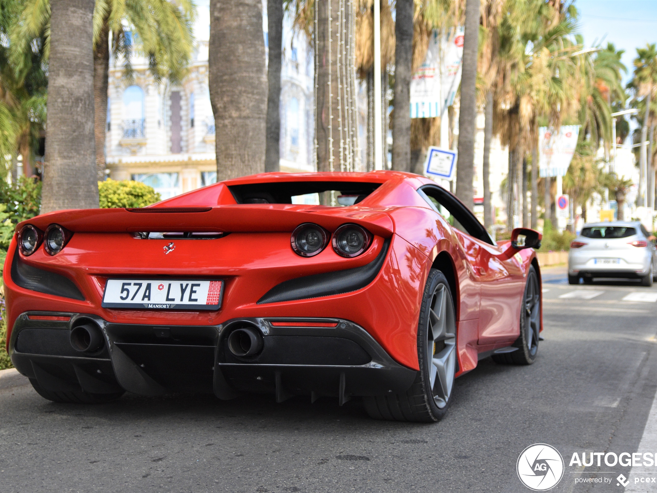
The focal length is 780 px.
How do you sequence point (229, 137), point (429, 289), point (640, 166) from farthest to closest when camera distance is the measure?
1. point (640, 166)
2. point (229, 137)
3. point (429, 289)

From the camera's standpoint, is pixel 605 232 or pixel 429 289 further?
pixel 605 232

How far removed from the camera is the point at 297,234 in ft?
11.5

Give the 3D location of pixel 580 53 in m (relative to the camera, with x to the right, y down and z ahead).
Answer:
(10.66, -8.18, 33.09)

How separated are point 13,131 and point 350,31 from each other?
1284cm

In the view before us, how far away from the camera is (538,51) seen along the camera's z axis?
3149cm

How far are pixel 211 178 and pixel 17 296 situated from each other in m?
33.9

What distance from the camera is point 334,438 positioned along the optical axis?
3.77m

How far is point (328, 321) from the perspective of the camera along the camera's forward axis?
134 inches

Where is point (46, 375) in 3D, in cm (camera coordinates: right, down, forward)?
(-142, 65, 391)

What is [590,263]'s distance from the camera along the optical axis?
18.1 meters

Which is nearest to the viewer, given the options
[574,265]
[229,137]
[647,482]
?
[647,482]

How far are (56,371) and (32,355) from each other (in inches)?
5.4

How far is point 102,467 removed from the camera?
3.29 metres

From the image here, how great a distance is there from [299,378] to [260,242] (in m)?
0.64

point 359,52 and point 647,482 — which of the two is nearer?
point 647,482

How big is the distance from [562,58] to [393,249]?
3214cm

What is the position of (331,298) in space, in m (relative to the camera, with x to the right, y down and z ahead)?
(0.01, 0.23, 3.40)

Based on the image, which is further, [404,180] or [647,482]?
[404,180]

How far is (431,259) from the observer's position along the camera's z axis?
12.7ft

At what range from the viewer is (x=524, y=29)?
2958 cm

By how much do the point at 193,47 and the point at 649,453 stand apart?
76.8ft

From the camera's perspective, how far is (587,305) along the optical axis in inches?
510
